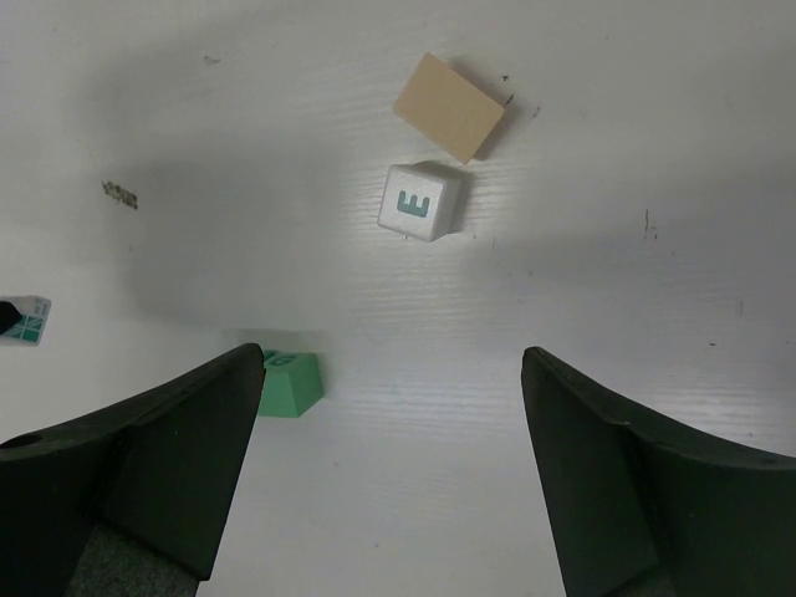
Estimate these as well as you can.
(1) Which of the tan block located at [438, 102] and the small white block located at [418, 202] is the more distant one from the gripper's fingertips?
Solution: tan block
(2) Taking the teal-green cube located at [294, 386] as reference, does the small white block located at [418, 202] lie to the right or left of it in the picture?
Solution: right
(3) In the frame, which way do you look from the small white block located at [418, 202] to find the teal-green cube located at [294, 386]: down or up?
Solution: down
